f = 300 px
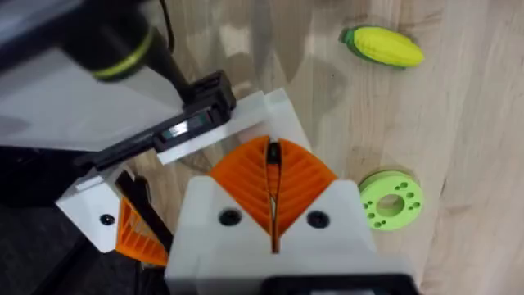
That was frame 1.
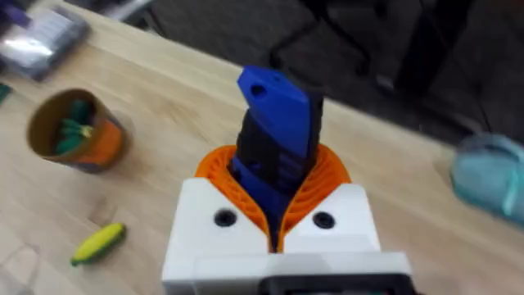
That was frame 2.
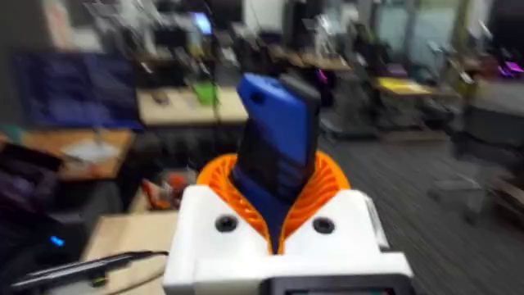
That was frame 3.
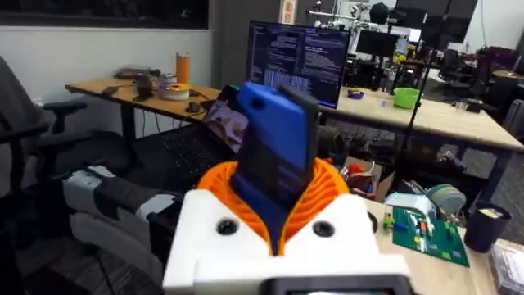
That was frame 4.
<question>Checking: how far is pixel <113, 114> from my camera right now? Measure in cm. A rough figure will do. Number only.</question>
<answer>239</answer>
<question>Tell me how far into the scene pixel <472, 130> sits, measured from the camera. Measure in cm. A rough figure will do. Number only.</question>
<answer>192</answer>
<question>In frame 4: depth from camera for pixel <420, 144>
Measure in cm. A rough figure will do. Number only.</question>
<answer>237</answer>
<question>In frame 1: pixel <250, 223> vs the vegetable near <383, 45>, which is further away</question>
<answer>vegetable near <383, 45></answer>
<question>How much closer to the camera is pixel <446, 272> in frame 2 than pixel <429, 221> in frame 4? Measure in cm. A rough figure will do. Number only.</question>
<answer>29</answer>
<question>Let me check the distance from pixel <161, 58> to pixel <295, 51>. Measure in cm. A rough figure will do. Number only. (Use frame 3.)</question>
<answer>229</answer>
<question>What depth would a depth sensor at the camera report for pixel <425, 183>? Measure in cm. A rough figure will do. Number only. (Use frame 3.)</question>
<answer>306</answer>
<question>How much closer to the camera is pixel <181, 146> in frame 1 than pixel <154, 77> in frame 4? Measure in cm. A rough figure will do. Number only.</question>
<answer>186</answer>
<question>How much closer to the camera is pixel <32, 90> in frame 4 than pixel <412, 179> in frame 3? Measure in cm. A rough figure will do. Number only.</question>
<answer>133</answer>
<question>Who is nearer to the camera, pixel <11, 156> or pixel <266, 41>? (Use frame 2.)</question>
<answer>pixel <11, 156></answer>
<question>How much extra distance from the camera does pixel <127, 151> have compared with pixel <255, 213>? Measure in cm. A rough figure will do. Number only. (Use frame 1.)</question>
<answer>3</answer>
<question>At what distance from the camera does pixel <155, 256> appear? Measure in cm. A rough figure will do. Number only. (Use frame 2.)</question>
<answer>52</answer>
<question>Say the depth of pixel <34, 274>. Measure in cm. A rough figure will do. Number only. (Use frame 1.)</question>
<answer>168</answer>
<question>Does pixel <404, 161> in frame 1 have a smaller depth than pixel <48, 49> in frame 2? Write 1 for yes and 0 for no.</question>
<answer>1</answer>
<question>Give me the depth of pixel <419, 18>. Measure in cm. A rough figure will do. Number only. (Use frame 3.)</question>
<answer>487</answer>
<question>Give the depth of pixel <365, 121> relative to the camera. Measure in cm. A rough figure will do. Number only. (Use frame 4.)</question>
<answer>199</answer>
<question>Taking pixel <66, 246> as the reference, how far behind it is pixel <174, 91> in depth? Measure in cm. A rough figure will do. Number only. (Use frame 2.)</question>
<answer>14</answer>
